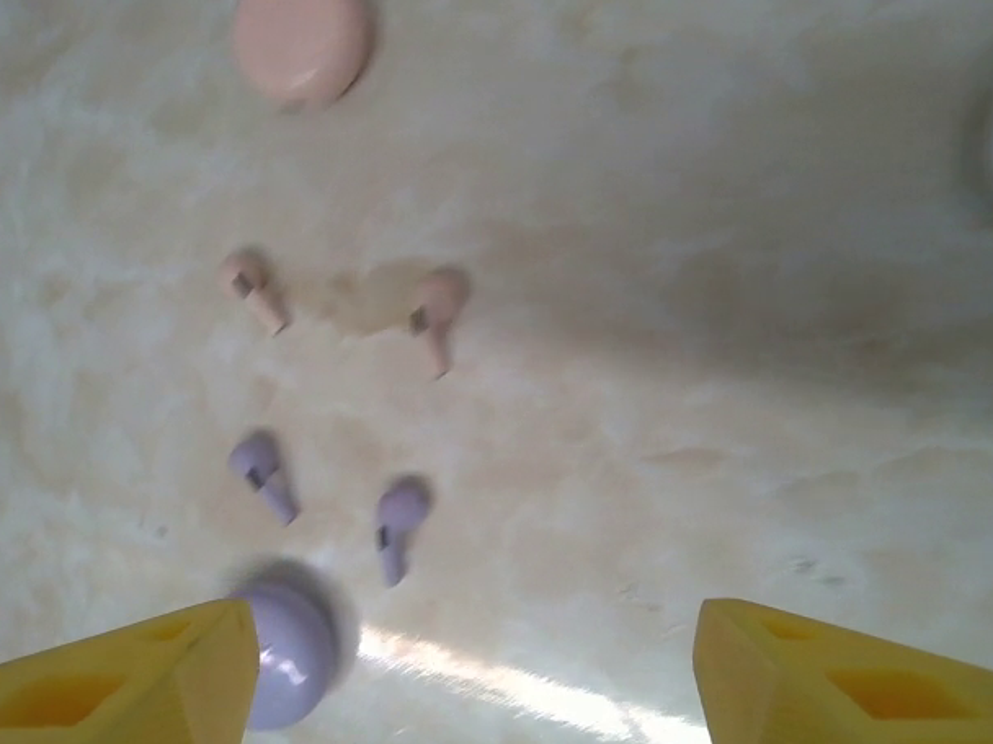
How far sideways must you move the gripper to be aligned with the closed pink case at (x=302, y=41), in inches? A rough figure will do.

About 2 in to the left.

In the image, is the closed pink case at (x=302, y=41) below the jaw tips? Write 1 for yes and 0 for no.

0.

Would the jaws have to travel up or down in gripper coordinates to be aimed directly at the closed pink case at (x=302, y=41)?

To aim directly at the closed pink case at (x=302, y=41), the end effector must shift, in its own frame, up.

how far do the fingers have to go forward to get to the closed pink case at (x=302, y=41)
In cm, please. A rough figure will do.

Approximately 17 cm.

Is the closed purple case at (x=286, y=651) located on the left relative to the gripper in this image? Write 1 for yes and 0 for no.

1

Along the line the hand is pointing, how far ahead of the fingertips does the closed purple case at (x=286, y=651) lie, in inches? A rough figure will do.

About 3 in along the axis.

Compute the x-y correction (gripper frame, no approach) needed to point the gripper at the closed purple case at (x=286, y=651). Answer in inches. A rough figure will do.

You'd move 2 in to the left and 4 in down.

